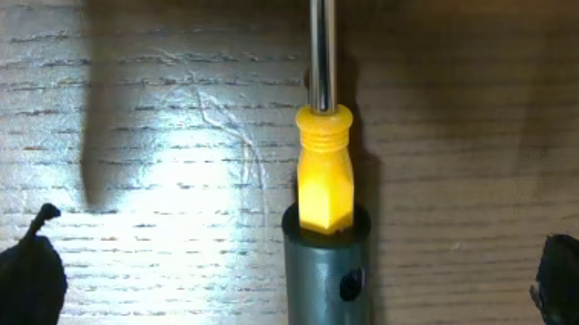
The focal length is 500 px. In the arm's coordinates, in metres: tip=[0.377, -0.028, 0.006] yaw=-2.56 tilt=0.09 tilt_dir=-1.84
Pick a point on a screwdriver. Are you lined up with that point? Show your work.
Screwdriver: at (325, 223)
Where the gripper would land: (293, 271)
Offset right in the image ≈ 0.007 m
Offset up in the image ≈ 0.010 m
Image right, in the arm's axes = (cos(yaw), sin(yaw)) = (cos(-2.56), sin(-2.56)) = (-0.836, -0.549)
Image up, in the arm's axes = (-sin(yaw), cos(yaw)) = (0.549, -0.836)
Move = offset right × image right + offset up × image up = 0.007 × (-0.836, -0.549) + 0.010 × (0.549, -0.836) = (0.000, -0.012) m
Goal = tip + move = (0.377, -0.028) + (0.000, -0.012) = (0.377, -0.040) m
Length of the move = √(0.000² + (-0.012)²) = 0.012 m
Lined up (within 0.02 m)? 0.012 < 0.02, so yes
